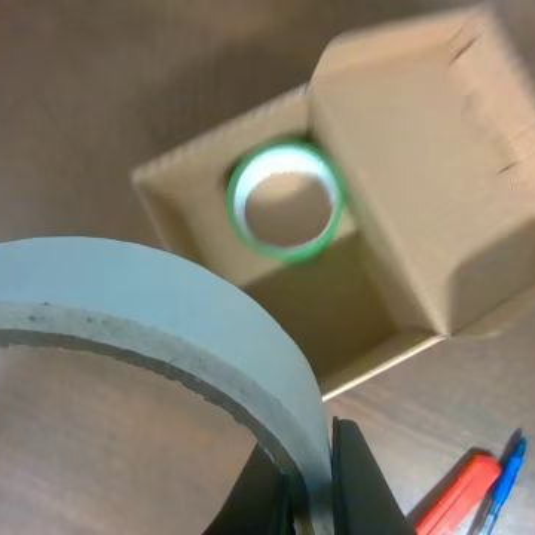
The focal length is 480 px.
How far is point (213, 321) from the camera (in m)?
0.07
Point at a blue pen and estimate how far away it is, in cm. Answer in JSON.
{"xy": [511, 470], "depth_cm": 39.7}
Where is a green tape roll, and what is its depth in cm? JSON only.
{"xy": [286, 156], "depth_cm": 40.1}
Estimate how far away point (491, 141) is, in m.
0.37
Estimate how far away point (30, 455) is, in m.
0.41
